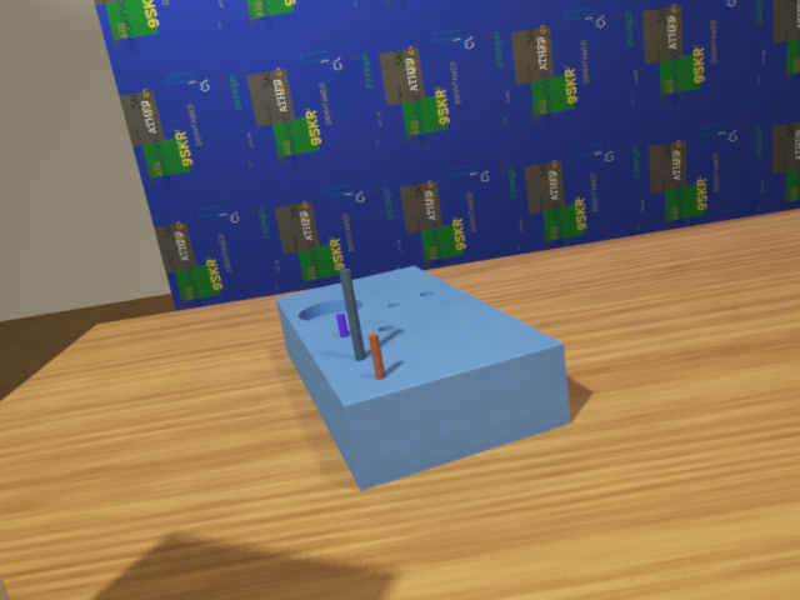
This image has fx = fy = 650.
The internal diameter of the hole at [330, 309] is 4.0 cm.
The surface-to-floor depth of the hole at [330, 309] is 0.8 cm.
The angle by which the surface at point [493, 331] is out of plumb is 90°.
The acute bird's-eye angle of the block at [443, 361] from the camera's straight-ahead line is 16°.
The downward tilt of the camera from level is 16°.
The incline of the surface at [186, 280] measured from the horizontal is 90°.
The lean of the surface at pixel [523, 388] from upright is 0°.
